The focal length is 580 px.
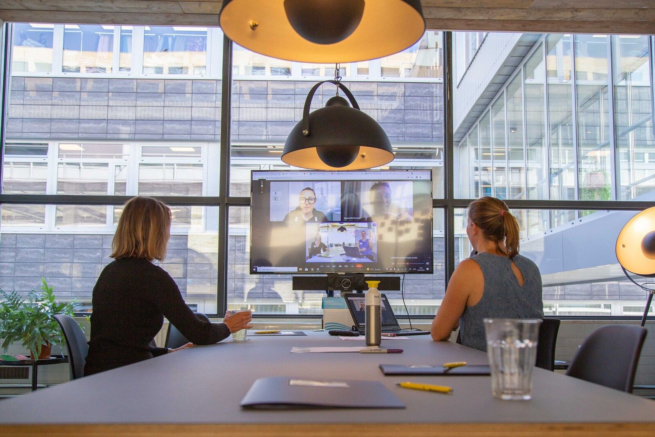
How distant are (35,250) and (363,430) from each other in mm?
4338

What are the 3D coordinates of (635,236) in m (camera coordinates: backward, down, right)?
(-3.99, 0.12, 2.11)

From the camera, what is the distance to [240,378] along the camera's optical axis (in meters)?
1.34

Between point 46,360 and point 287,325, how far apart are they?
63.6 inches

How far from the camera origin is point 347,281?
3994 mm

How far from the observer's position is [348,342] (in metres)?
2.41

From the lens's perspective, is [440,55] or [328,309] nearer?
[328,309]

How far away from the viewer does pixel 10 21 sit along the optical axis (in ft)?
14.9

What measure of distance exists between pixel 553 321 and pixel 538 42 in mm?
3222

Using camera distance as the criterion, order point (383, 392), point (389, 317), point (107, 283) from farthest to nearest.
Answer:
point (389, 317)
point (107, 283)
point (383, 392)

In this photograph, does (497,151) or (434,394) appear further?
(497,151)

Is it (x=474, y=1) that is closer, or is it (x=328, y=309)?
(x=328, y=309)

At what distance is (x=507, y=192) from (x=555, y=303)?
0.94 m

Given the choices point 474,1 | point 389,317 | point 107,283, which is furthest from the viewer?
point 474,1

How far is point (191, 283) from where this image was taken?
178 inches

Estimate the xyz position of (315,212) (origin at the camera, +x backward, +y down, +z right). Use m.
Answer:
(-4.20, -0.04, -0.09)

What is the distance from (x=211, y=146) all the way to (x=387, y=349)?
3079 millimetres

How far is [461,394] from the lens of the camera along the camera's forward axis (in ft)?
3.67

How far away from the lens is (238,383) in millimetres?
1263

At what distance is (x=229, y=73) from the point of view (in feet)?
15.5

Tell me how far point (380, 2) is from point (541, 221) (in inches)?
135

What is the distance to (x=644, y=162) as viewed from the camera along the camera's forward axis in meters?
4.66

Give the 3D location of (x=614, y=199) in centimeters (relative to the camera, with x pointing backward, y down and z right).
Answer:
(-464, -15, 228)
